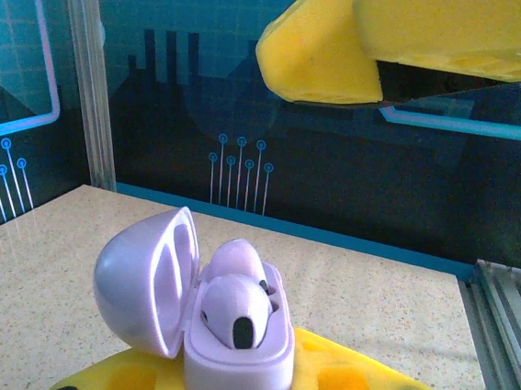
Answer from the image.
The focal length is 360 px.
How wide should I open the fingers to get around the earbud @ (236, 307)?
Answer: 0.5 inches
Tell me the distance from the camera to the charging case.
A. 1.0 inches
B. 0.5 inches
C. 2.2 inches
D. 4.9 inches
Answer: C.
